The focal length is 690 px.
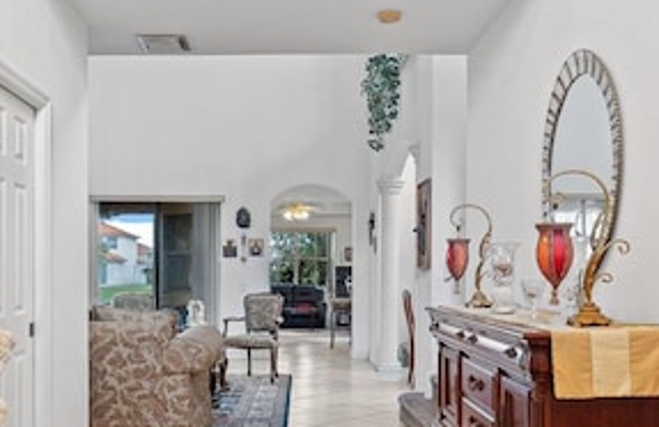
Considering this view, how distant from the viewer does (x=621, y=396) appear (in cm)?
209

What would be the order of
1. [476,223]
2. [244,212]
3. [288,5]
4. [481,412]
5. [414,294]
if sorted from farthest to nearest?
[244,212], [414,294], [476,223], [288,5], [481,412]

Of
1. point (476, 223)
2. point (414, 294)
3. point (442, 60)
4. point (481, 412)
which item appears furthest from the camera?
point (414, 294)

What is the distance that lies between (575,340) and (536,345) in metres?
0.11

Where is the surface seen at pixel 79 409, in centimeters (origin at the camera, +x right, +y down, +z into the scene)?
(-144, 113, 376)

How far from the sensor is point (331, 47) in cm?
474

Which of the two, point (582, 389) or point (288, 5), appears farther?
point (288, 5)

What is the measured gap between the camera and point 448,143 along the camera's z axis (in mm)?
6020

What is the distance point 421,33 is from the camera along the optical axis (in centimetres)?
444

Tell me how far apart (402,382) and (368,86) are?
3.51 meters

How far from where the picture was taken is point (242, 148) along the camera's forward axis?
10111mm

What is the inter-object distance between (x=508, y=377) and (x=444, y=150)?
152 inches

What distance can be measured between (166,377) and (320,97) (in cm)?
677

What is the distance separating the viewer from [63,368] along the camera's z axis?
3.52 metres

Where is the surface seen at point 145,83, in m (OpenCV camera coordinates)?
(-2.72, -1.88, 10.07)

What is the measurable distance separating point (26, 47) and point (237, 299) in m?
7.18

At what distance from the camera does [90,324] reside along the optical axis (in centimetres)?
409

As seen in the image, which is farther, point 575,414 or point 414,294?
point 414,294

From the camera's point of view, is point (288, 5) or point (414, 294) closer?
point (288, 5)

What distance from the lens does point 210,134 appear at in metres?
10.1

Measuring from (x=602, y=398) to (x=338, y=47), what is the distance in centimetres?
322

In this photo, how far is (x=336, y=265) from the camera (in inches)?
628

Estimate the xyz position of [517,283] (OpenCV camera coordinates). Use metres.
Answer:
(1.02, 0.40, 3.83)
